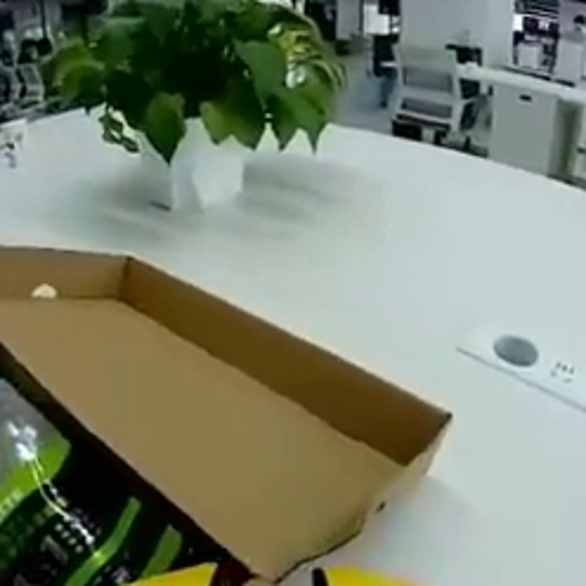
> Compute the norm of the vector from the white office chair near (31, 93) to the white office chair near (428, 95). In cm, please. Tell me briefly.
Best guess: 448 centimetres.
